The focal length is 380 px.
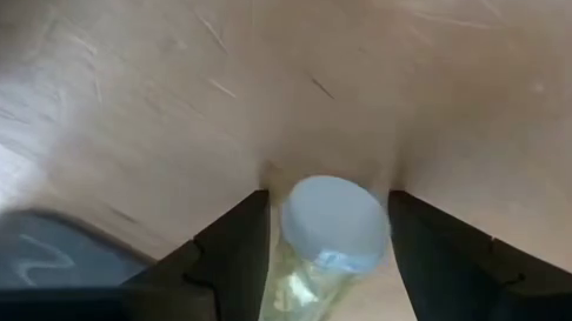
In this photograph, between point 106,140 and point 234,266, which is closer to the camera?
point 234,266

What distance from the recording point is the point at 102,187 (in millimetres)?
109

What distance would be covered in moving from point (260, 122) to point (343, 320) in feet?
0.26

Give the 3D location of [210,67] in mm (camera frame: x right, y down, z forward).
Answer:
(-17, -21, 86)

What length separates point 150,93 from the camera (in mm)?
91

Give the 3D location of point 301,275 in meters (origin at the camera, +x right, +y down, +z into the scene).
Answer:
(0.005, 0.034, 0.114)

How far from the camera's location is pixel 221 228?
8.0 centimetres

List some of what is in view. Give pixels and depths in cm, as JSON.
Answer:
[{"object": "white cap", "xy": [331, 233], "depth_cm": 9.8}]

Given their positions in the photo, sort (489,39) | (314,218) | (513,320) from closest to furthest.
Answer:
(513,320) < (489,39) < (314,218)

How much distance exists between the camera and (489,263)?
64mm

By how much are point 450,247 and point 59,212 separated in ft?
0.35

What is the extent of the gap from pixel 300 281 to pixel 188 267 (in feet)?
0.19

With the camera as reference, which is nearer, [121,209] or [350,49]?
[350,49]

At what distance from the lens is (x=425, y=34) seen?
0.08m

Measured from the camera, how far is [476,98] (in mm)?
85

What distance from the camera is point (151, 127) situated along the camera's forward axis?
0.10 meters

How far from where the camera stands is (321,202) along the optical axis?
0.10 m

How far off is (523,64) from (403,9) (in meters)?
0.03
